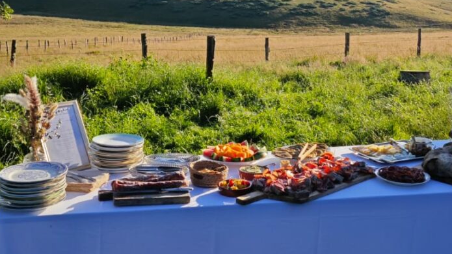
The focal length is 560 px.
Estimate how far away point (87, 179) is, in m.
3.658
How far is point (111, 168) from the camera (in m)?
4.043
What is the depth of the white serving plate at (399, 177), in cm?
383.2
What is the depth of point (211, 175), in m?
3.672
